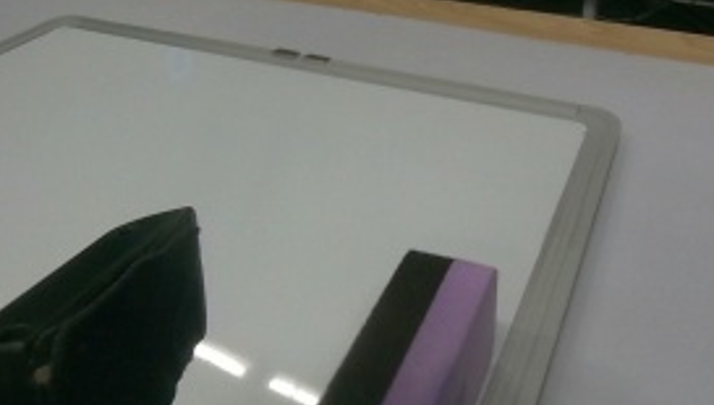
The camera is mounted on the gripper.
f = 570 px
Query: From this vantage point, how far off is the whiteboard near [255, 173], in cm? Answer in a sentence.
Result: Its depth is about 30.1 cm.
Query: Tell which is farther away: the spot at [226, 64] or the spot at [281, 158]. Answer in a sentence.
Result: The spot at [226, 64] lies farther out.
Query: depth of the eraser near [406, 398]
Report lengths in cm. Tell me briefly.
Result: 13.2 cm, roughly.
Query: How far from the camera would you say the spot at [291, 171] is, in cm? Tell me briefly.
Result: Roughly 30.0 cm from the viewpoint.
Query: Depth to the spot at [142, 16], please. Report lengths in cm. Tell me briefly.
Result: Approximately 50.4 cm.
Query: Depth of the spot at [487, 105] from the viewer, in cm? Tell me briefly.
Result: Approximately 32.9 cm.
Query: Report the depth value at the spot at [325, 239]. Report lengths in cm. Tell me briefly.
Result: Depth: 26.1 cm.
Query: camera to the spot at [323, 364] distance pls
Report lengths in cm. Tell me briefly.
Result: Close to 21.3 cm.
